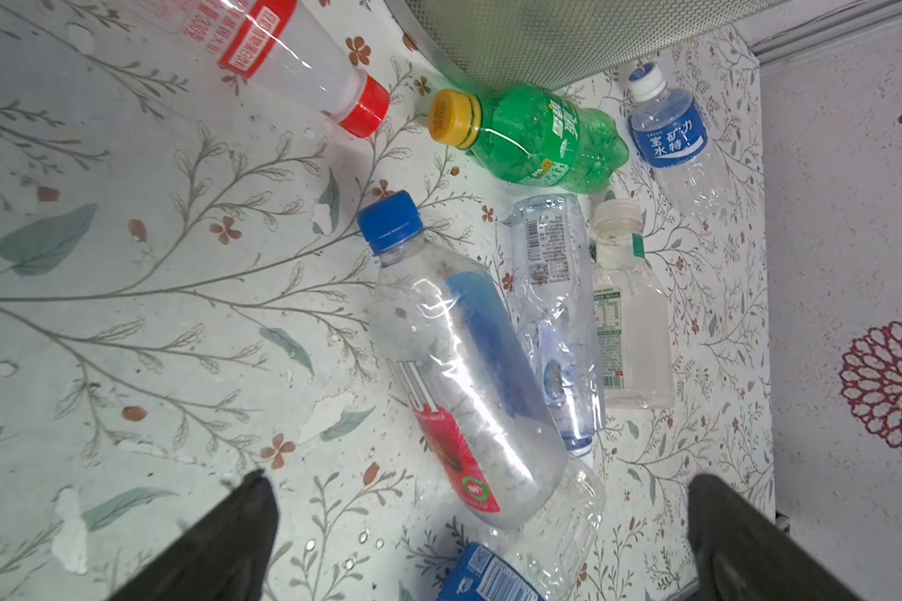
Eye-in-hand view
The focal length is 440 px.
Q1. Suppose the picture is reflected across a vertical line. Would the blue cap at 391,217 then sit to the right or left of the green bottle at 543,142? Answer in JSON.
A1. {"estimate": "right"}

Q2. Which direction, right or left, in the image should the red cap at 362,122 be carried to place it onto the green bottle at 543,142? Answer in JSON.
A2. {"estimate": "right"}

Q3. If the red cap at 362,122 were reflected across the gripper in the camera view, which side of the gripper would it end up on, right or left? Answer in JSON.
A3. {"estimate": "right"}

